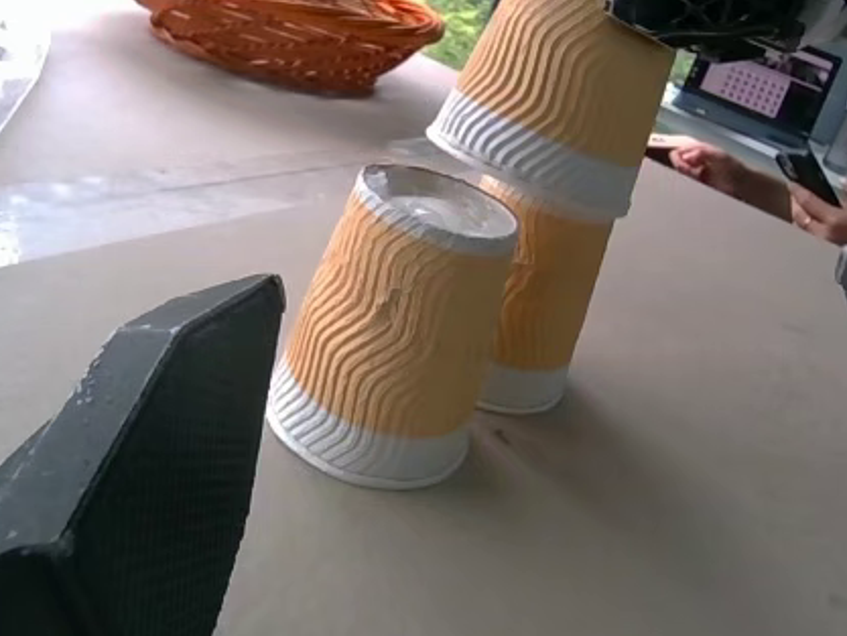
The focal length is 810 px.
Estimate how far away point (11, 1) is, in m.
0.451
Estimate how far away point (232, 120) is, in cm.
49.9
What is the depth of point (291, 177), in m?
0.449
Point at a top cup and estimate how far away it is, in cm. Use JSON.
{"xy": [551, 110], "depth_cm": 27.0}
